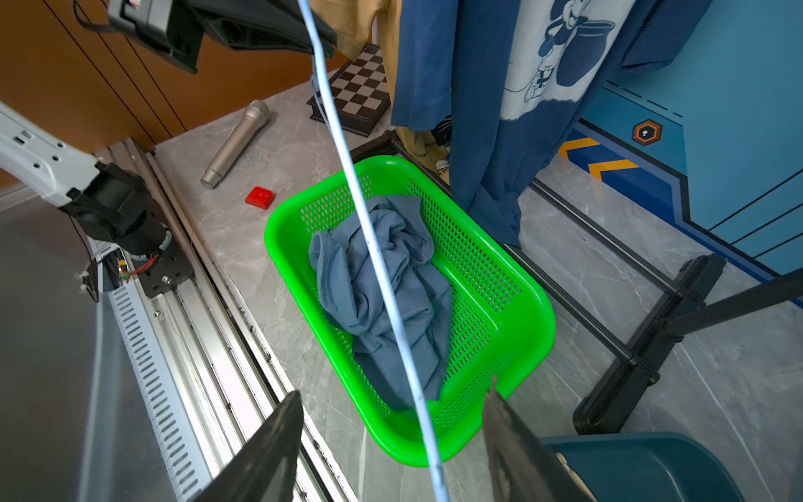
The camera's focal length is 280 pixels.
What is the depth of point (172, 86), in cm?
62.4
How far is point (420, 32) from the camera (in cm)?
22.9
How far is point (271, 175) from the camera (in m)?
0.594
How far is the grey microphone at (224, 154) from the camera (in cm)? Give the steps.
True span ≈ 22.7 cm
Opposite edges: (202, 183), (265, 104)
Span in pixels = √((265 − 202)² + (183 − 104)²) = 101 px
Distance = focal length × true span / span in pixels = 280 × 22.7 / 101 = 62.9 cm
